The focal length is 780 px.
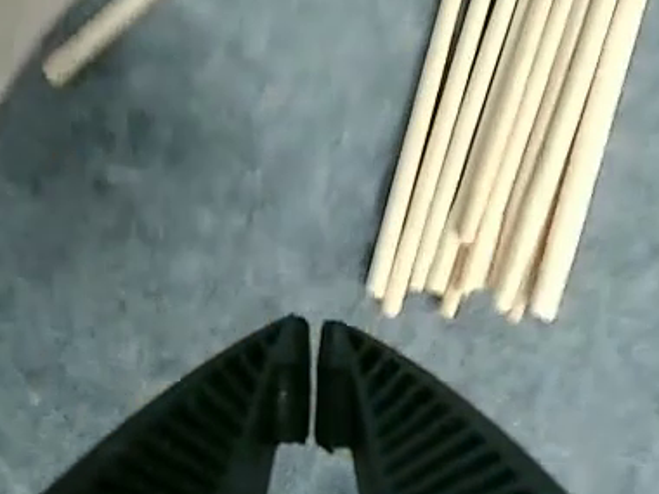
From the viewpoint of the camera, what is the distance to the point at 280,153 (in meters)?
0.214

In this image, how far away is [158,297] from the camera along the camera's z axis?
0.208m

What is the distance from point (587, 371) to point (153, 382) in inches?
4.49

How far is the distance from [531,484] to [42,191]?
159 millimetres

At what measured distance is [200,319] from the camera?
8.17 inches

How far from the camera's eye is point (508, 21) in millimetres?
224

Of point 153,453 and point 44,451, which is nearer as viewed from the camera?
point 153,453

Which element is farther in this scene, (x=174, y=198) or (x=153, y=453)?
(x=174, y=198)

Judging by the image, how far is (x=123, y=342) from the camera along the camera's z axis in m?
0.206

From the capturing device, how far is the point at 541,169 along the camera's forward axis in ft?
0.694

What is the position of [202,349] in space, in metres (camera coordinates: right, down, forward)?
(-0.033, 0.026, 0.207)

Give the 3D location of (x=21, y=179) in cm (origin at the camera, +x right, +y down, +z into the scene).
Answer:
(-8.1, -1.8, 20.9)

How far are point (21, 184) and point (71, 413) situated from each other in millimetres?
60

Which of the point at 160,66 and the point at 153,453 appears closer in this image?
the point at 153,453

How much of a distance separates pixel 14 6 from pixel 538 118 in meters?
0.142

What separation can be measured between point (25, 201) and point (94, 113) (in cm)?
2.9

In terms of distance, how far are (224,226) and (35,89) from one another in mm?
63

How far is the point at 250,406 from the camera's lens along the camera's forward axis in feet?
0.352

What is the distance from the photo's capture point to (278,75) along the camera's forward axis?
0.709 ft

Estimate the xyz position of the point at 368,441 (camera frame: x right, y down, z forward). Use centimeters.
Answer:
(0.5, 2.5, 10.3)

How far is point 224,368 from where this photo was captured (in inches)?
4.52
